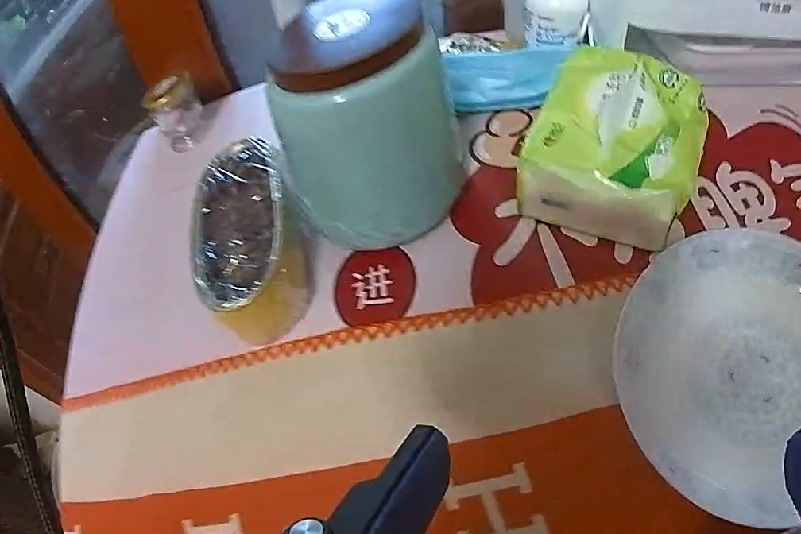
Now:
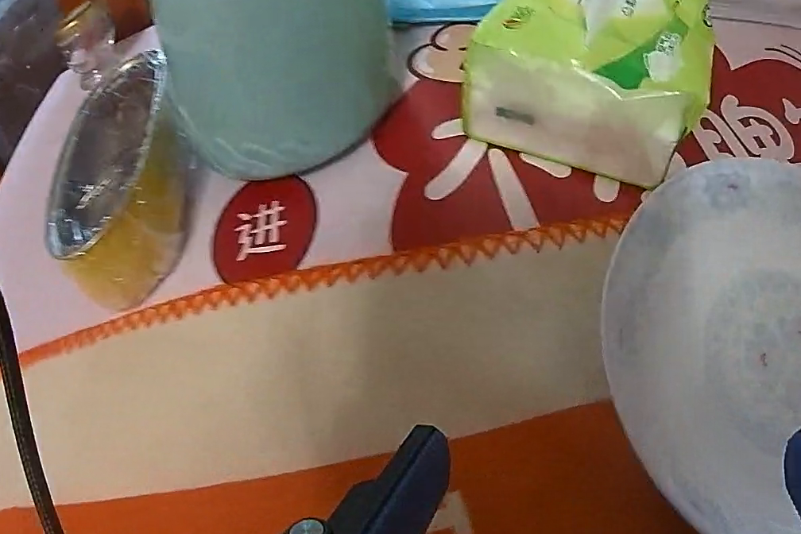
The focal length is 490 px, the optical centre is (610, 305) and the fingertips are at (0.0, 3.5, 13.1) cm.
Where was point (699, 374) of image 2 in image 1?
[685, 388]
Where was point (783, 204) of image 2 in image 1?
[754, 261]
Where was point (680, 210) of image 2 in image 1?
[673, 271]
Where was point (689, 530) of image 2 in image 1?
[675, 493]
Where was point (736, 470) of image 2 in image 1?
[711, 455]
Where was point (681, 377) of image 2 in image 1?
[671, 390]
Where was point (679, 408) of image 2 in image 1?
[669, 412]
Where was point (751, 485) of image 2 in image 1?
[718, 463]
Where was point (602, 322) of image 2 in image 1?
[614, 354]
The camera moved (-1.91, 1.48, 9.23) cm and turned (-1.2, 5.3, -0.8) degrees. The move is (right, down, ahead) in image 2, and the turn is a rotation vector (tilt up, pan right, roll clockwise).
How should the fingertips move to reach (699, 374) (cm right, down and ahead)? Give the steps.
Match in image 1: (685, 388)
Lens distortion: small
Corrected for the turn = (685, 388) rotated by (1.2, -5.3, 0.8) degrees = (638, 377)
Parallax in x = 638 - 699 = -61 px
Pixels from centre = 638 - 610 = 28 px
Depth = (focal length * move right - pixels from centre * move ahead) / parallax = (490 * (-1.91) - 28 * 9.23) / (-61) = (-935.9 - 258.44) / (-61) = -1194.34 / (-61) = 19.6 cm
Right of the camera = (x - centre x) * depth / focal length = (699 - 610) * 19.6 / 490 = 3.6 cm
Down from the camera = (y - centre y) * depth / focal length = (374 - 305) * 19.6 / 490 = 2.8 cm
From the fingertips = (right, down, depth) - fingertips = (3.6, 2.8, 19.6) - (0.0, 3.5, 13.1) = (3.6, -0.7, 6.5) cm
Would the fingertips close on that exact spot? no
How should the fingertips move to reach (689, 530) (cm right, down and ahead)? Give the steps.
Match in image 1: (675, 493)
Lens distortion: noticeable, but triangulation still works here
Corrected for the turn = (675, 493) rotated by (1.2, -5.3, 0.8) degrees = (626, 480)
Parallax in x = 626 - 689 = -63 px
Pixels from centre = 626 - 610 = 16 px
Depth = (focal length * move right - pixels from centre * move ahead) / parallax = (490 * (-1.91) - 16 * 9.23) / (-63) = (-935.9 - 147.68) / (-63) = -1083.58 / (-63) = 17.2 cm
Right of the camera ~ 3.0 cm
Down from the camera ~ 8.7 cm
From the fingertips = (right, down, depth) - fingertips = (3.0, 8.7, 17.2) - (0.0, 3.5, 13.1) = (3.0, 5.2, 4.1) cm
Would the fingertips close on that exact spot? no
